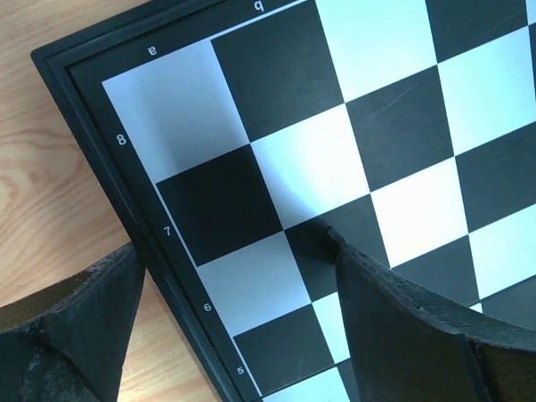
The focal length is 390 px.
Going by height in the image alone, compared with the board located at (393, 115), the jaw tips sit lower.
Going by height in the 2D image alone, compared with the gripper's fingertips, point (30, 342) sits lower.
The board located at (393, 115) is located 80 mm from the end effector's fingertips.
